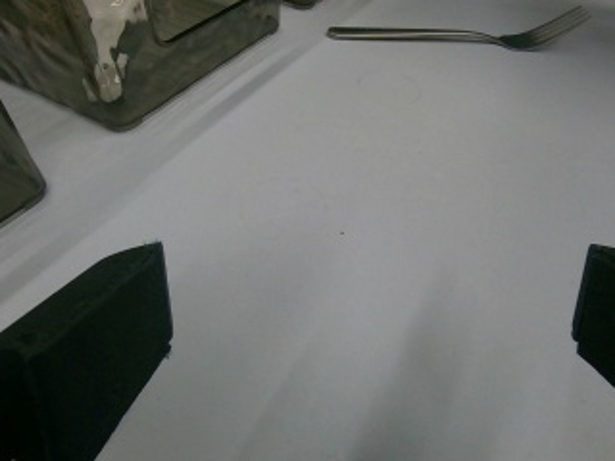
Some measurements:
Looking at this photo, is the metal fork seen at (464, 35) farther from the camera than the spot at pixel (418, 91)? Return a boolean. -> true
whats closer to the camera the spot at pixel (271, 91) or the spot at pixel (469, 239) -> the spot at pixel (469, 239)
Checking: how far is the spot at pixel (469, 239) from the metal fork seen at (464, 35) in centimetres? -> approximately 19.9 centimetres
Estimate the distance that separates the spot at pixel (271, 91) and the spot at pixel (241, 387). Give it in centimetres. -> approximately 17.3 centimetres
